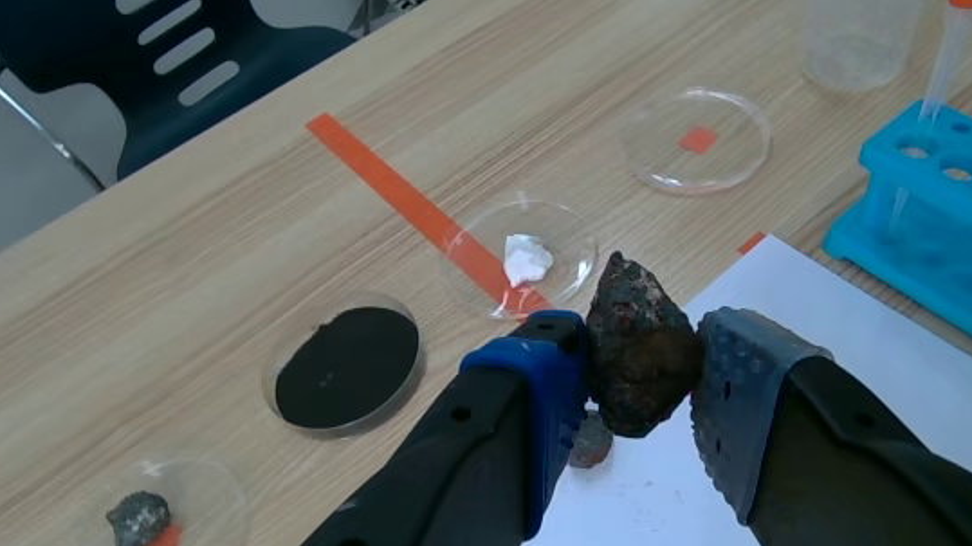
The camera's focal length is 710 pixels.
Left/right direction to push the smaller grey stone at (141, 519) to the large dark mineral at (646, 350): right.
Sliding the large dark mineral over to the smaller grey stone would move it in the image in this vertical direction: down.
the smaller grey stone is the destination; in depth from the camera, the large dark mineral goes farther
